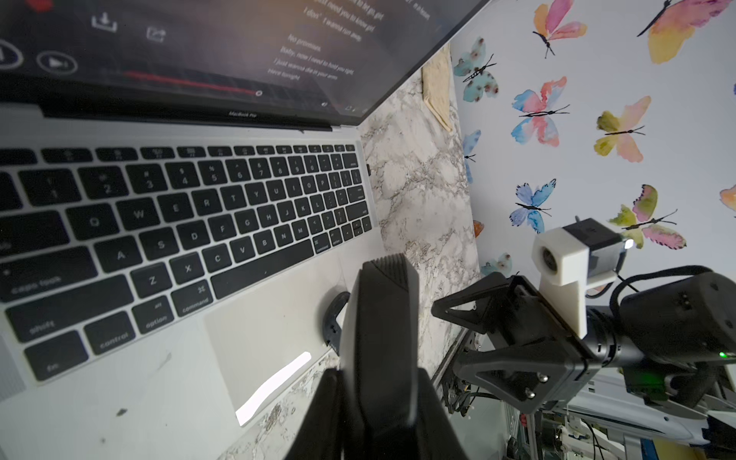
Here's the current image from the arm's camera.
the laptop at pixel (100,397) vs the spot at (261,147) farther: spot at (261,147)
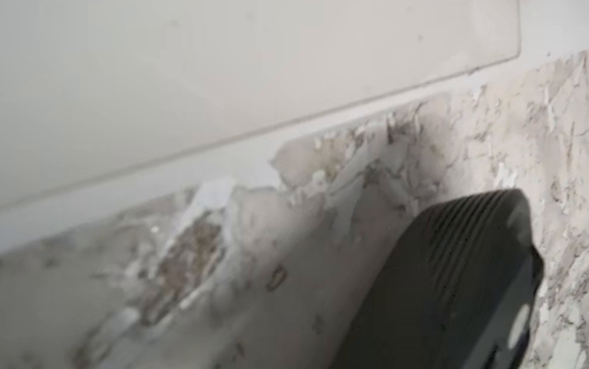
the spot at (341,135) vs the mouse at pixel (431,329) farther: spot at (341,135)
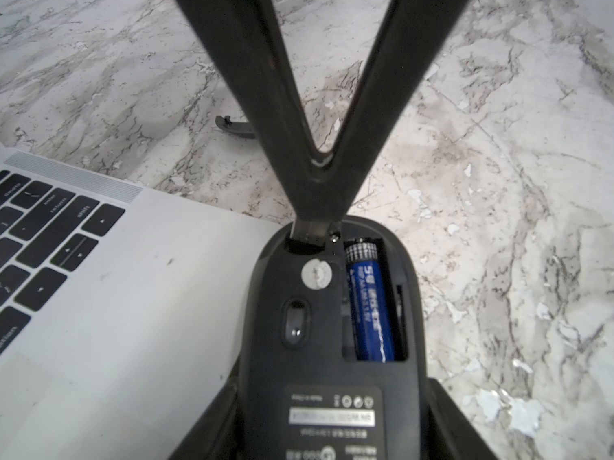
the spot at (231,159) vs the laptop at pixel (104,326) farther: spot at (231,159)
